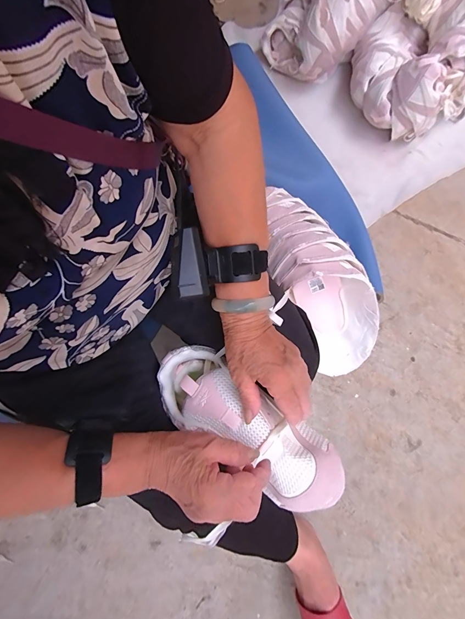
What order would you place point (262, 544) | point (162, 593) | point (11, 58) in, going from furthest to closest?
point (162, 593) → point (262, 544) → point (11, 58)

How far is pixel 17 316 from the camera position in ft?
0.749

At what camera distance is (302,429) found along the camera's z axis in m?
0.384

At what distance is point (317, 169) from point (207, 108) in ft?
2.159

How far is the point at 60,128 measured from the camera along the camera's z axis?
0.173 m

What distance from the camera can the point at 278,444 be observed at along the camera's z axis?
0.346 metres

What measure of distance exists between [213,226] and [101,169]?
4.50 inches

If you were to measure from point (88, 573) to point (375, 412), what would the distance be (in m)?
0.685

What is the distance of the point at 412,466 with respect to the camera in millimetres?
693

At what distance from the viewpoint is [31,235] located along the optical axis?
0.647ft

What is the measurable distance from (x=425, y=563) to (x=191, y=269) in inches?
30.74

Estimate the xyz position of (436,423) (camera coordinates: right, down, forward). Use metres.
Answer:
(0.455, 0.255, 0.710)

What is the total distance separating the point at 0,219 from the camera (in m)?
0.180

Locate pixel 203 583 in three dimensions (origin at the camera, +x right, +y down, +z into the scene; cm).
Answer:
(-5.9, 54.6, 63.5)

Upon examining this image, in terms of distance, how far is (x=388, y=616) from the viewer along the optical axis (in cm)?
62.7

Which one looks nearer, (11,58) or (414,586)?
(11,58)

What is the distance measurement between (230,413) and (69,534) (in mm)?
572

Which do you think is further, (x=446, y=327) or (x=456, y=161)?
(x=456, y=161)

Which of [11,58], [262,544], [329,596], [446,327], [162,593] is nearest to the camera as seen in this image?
[11,58]

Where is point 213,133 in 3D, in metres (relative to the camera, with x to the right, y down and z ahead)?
(-0.016, -0.152, 0.260)

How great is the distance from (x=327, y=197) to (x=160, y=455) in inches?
29.15

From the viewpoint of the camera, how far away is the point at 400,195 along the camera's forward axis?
2.708 ft

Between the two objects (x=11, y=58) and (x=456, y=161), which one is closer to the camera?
(x=11, y=58)
